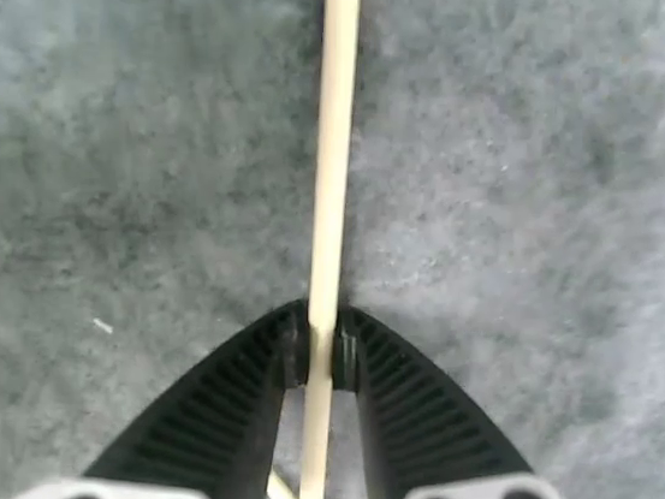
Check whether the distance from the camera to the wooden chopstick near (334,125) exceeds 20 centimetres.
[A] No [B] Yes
[A]
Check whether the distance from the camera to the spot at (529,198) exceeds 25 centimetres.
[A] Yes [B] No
[B]
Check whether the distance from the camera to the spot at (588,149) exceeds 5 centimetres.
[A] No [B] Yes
[B]
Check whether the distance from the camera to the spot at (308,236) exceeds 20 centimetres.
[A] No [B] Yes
[A]
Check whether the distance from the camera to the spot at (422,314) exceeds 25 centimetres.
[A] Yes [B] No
[B]
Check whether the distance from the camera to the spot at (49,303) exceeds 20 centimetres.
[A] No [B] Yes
[A]
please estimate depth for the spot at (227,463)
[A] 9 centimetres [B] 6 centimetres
[A]
